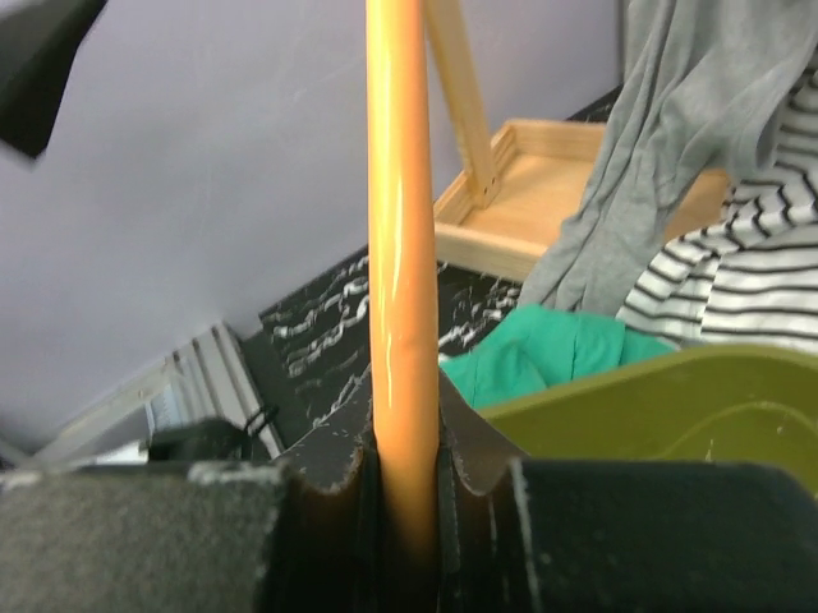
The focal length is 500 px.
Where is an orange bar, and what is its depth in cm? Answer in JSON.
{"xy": [401, 224], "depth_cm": 8.6}
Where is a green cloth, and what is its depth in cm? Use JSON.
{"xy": [541, 348], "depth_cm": 40.9}
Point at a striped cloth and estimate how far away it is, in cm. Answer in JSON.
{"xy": [736, 280], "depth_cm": 40.1}
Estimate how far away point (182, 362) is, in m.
0.652
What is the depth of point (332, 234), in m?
0.687
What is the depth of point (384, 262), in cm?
8.7
